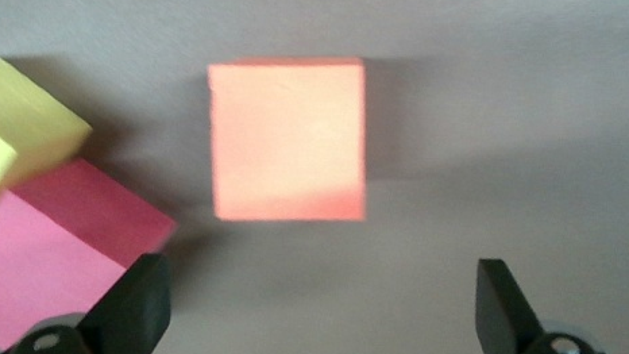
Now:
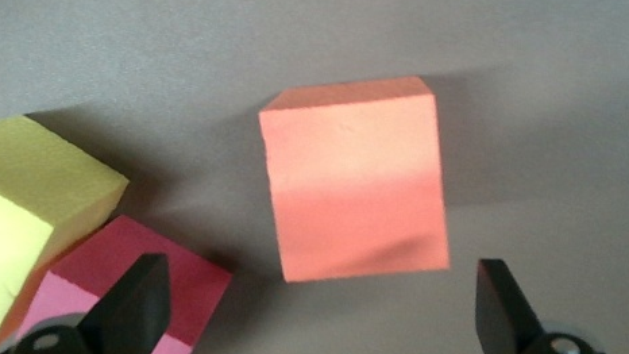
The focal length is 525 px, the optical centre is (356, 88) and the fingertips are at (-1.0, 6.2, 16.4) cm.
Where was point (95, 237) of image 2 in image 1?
[56, 172]
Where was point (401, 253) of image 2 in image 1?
[322, 202]
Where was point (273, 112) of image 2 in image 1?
[222, 68]
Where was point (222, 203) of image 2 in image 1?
[172, 155]
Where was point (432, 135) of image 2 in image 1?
[358, 100]
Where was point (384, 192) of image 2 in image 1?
[311, 147]
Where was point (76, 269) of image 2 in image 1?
[36, 195]
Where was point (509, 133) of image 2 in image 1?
[434, 118]
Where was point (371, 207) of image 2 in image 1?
[299, 159]
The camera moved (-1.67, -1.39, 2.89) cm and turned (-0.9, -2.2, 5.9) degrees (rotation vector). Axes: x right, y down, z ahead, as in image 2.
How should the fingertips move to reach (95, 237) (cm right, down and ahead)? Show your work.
Same point in image 1: (56, 172)
Lens distortion: small
Without the rotation = (56, 172) rotated by (0.9, 2.2, -5.9) degrees = (92, 191)
Shift in y = 191 - 237 = -46 px
Pixels from centre = 191 - 88 = 103 px
Depth = (focal length * move down - pixels from centre * move ahead) / shift = (525 * (-1.39) - 103 * 2.89) / (-46) = (-729.75 - 297.67) / (-46) = -1027.42 / (-46) = 22.3 cm
Right of the camera ~ -11.2 cm
Down from the camera ~ 6.4 cm
Offset = (right, down, depth) - fingertips = (-11.2, 6.4, 22.3) - (-1.0, 6.2, 16.4) = (-10.2, 0.2, 5.9) cm
Would closing now pinch that exact spot? no
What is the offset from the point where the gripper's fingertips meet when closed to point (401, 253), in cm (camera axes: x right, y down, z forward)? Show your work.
Same point in image 1: (322, 202)
Lens distortion: small
Without the rotation = (322, 202) rotated by (0.9, 2.2, -5.9) degrees = (354, 195)
Shift in y = 195 - 253 = -58 px
Pixels from centre = 195 - 88 = 107 px
Depth = (focal length * move down - pixels from centre * move ahead) / shift = (525 * (-1.39) - 107 * 2.89) / (-58) = (-729.75 - 309.23) / (-58) = -1038.98 / (-58) = 17.9 cm
Right of the camera = (x - centre x) * depth / focal length = (401 - 356) * 17.9 / 525 = 1.5 cm
Down from the camera = (y - centre y) * depth / focal length = (253 - 88) * 17.9 / 525 = 5.6 cm
Offset = (right, down, depth) - fingertips = (1.5, 5.6, 17.9) - (-1.0, 6.2, 16.4) = (2.5, -0.6, 1.5) cm
Would closing now pinch that exact spot? no
